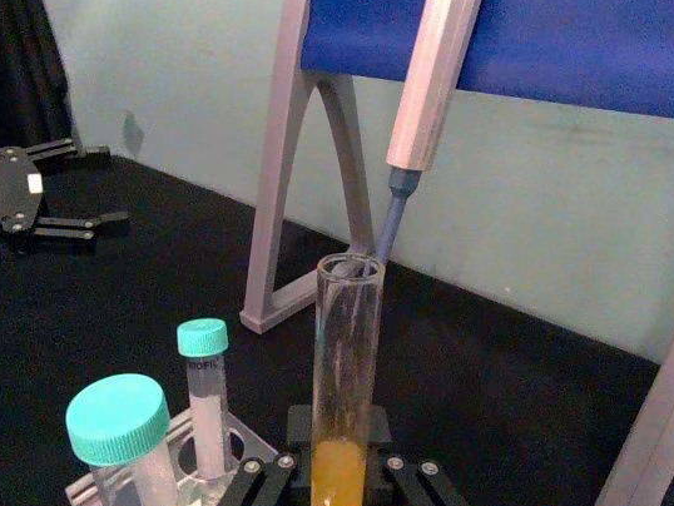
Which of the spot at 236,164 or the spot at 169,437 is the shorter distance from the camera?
The spot at 169,437 is in front.
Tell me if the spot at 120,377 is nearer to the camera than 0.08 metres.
No
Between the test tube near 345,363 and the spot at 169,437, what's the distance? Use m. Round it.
They're about 0.14 metres apart.
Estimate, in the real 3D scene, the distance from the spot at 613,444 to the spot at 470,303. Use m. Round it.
Roughly 0.16 metres in a straight line.
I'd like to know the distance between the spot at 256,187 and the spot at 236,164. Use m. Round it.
~0.04 metres
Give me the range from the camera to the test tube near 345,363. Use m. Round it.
That's 0.12 metres.
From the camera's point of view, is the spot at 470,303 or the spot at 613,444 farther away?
That's the spot at 470,303.
